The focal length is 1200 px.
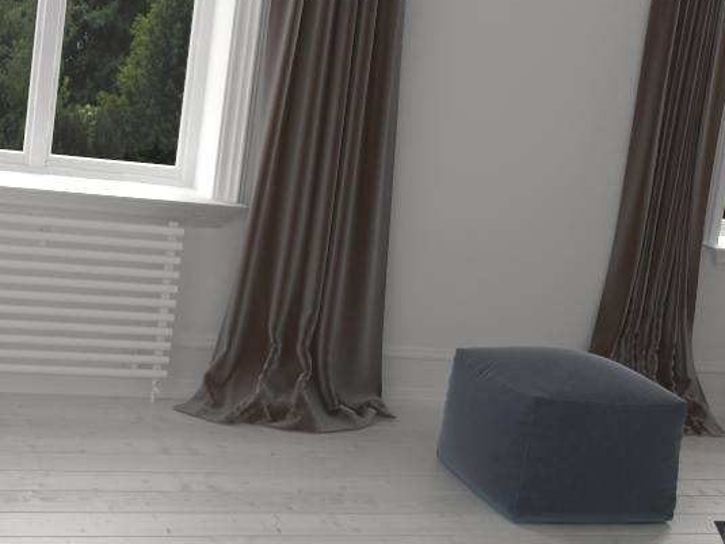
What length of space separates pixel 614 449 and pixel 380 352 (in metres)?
1.10

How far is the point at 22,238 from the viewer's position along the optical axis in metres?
3.69

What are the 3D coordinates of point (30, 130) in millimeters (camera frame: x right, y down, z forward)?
(-1141, -483, 4061)

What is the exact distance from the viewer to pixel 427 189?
426 cm

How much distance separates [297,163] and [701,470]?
1697mm

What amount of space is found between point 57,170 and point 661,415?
84.4 inches

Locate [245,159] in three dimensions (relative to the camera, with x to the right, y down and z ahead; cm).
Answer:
(-39, -38, 399)

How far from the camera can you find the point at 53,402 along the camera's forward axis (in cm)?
383

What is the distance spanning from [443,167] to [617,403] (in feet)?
3.98

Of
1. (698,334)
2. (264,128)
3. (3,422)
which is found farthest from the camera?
(698,334)

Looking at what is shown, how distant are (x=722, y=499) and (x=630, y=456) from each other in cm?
64

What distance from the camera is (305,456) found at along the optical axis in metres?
3.67

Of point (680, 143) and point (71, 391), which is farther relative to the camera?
point (680, 143)

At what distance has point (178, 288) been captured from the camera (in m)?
4.01

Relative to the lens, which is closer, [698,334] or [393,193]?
[393,193]

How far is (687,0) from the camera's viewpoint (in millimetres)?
4401

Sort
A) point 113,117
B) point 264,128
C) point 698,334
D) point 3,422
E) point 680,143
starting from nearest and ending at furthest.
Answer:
1. point 3,422
2. point 264,128
3. point 113,117
4. point 680,143
5. point 698,334

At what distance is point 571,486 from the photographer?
11.0 ft

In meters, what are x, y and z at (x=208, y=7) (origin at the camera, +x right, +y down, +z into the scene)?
(-0.54, -0.93, 4.17)

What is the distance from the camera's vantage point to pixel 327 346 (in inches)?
158

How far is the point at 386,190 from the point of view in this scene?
4135 mm

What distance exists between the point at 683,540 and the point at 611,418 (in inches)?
16.1
